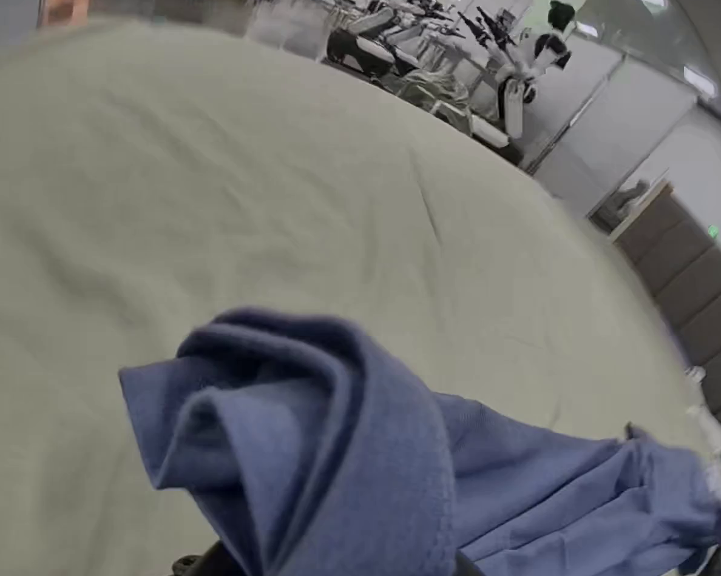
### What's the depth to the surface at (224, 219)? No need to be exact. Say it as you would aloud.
Twenty-seven centimetres

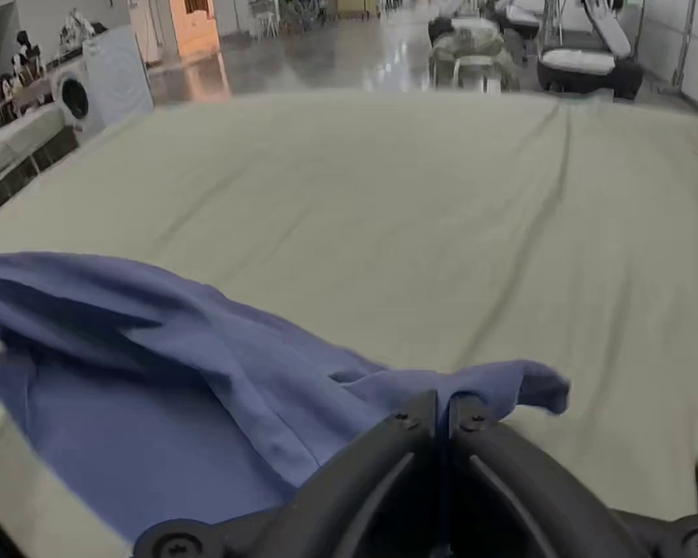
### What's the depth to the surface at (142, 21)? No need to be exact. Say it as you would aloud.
Five hundred forty-five centimetres

